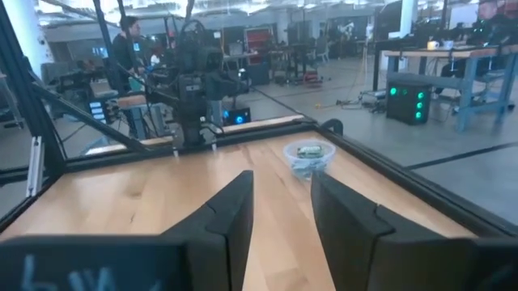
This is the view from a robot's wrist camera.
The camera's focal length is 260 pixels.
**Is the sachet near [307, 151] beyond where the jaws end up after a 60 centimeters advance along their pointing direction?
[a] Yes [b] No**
b

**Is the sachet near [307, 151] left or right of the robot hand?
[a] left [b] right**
b

